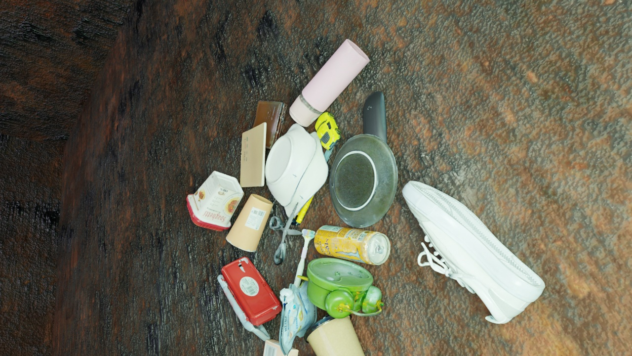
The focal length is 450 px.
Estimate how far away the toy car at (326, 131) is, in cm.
96.3
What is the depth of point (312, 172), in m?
0.978
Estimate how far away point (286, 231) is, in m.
0.977
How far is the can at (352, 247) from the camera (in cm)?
82.7
